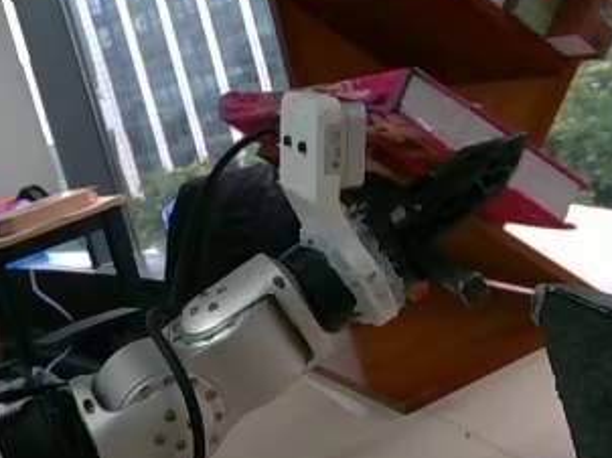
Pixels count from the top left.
The surface at column 568, row 272 lies at roughly 610 millimeters from the camera.
The estimated distance from the surface at column 392, row 244 to the surface at column 538, row 78 is 149 millimeters.
Measured from the camera, the surface at column 538, row 78 sits behind the surface at column 392, row 244 by 78 millimeters.
Between the surface at column 197, row 452 and the surface at column 602, row 325, the nearer to the camera turns out to be the surface at column 602, row 325.
The estimated depth of the surface at column 392, row 260 from the camera is 397 millimeters.
A straight line from the surface at column 602, row 325 to the surface at column 392, row 260 would be 304 millimeters long.
The surface at column 394, row 288 and the surface at column 568, row 272 are 259 millimeters apart.
